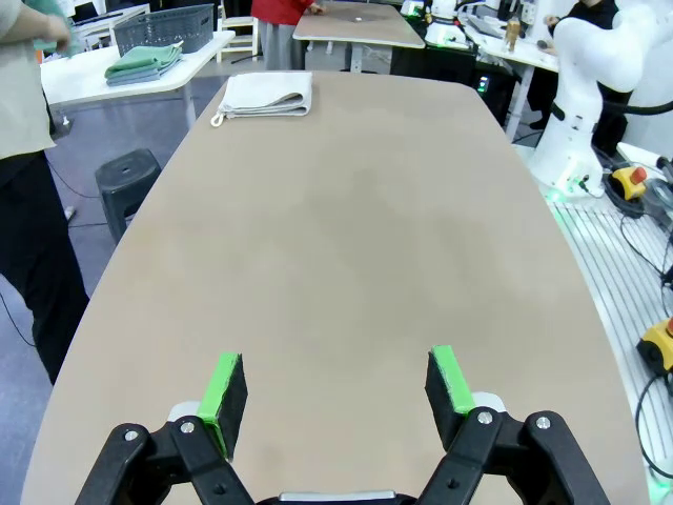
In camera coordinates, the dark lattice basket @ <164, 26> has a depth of 0.94 m.
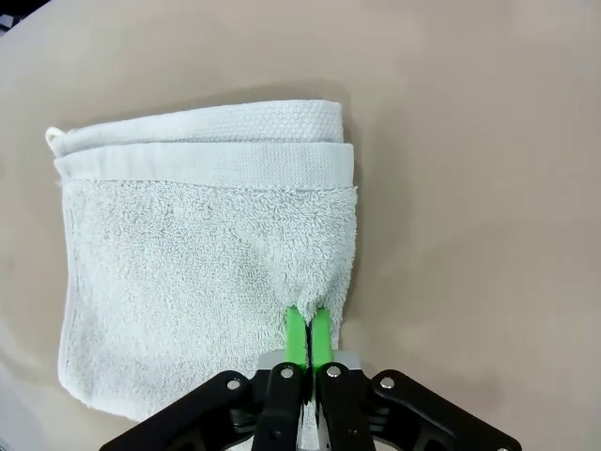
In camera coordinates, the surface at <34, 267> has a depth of 0.22 m.
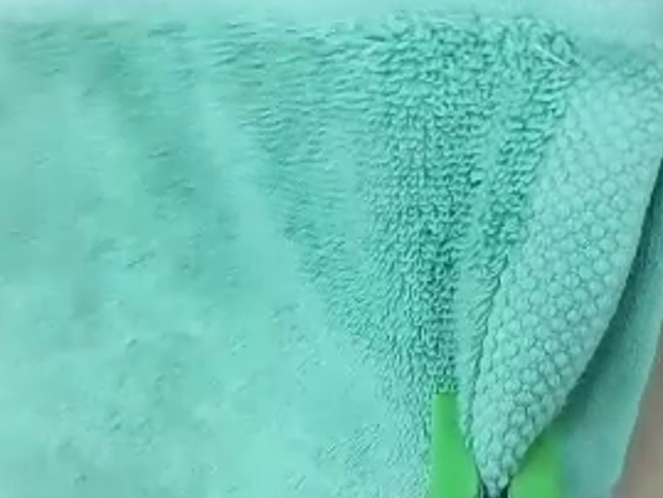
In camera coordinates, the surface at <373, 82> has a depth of 0.17 m.
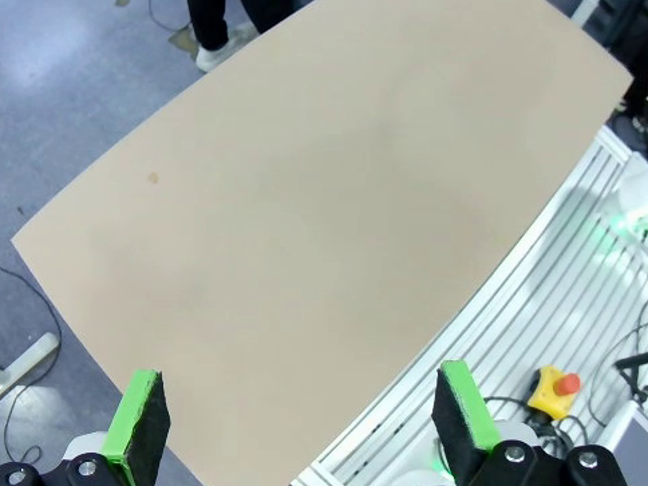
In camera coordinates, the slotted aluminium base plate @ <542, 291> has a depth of 0.90 m.
